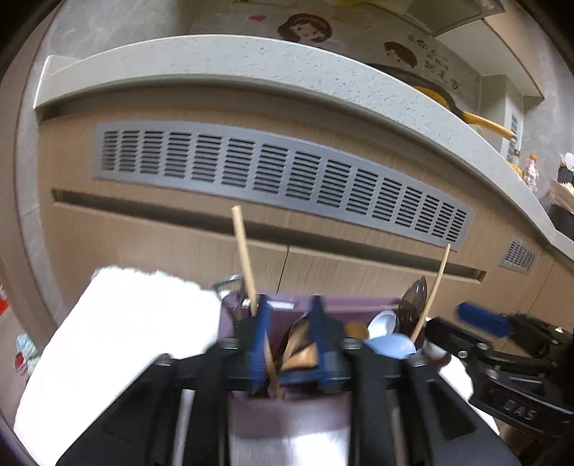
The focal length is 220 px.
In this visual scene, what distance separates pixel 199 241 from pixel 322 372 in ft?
0.776

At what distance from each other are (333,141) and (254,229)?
141 mm

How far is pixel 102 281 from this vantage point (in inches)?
9.15

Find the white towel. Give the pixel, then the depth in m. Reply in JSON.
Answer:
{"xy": [126, 323], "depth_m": 0.198}

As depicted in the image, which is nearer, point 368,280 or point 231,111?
point 231,111

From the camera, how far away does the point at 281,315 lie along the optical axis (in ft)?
0.533

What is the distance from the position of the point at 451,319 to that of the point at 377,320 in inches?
13.87

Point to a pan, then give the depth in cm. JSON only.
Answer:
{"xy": [441, 97], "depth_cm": 32.6}

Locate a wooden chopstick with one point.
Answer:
[244,258]

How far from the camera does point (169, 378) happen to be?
0.208 ft

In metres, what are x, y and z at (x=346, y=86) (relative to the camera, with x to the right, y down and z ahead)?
(0.060, -0.157, 0.177)

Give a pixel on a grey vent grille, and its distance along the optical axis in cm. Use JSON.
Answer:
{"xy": [280, 172], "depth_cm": 23.7}

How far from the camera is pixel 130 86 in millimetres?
167

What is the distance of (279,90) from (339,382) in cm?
24.3

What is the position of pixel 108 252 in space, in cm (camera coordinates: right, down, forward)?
(-28.1, 1.7, 26.3)

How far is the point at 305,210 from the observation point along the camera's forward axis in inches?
10.04

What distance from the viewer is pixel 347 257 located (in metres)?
0.298

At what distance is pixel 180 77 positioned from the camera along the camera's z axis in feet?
0.540

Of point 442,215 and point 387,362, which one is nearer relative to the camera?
point 387,362

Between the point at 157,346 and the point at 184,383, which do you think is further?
the point at 157,346

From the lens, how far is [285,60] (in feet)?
0.534

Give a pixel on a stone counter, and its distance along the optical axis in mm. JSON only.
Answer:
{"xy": [251, 61], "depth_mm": 162}

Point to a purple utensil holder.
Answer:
(287, 412)
